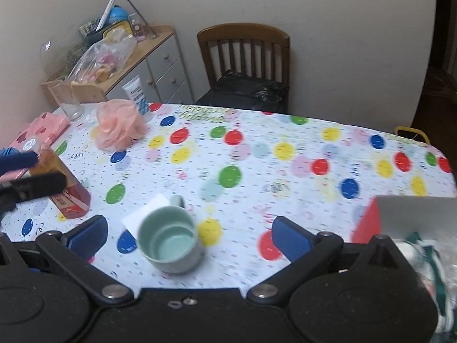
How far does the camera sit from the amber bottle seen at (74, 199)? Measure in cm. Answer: approximately 46 centimetres
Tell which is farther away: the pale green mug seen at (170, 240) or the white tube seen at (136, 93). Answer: the white tube
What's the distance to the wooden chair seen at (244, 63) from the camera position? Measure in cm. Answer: approximately 118 centimetres
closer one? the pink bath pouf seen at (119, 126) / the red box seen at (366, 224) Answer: the red box
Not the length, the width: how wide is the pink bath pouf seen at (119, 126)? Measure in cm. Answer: approximately 12 centimetres
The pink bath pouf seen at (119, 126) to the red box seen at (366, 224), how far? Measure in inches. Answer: approximately 20 inches
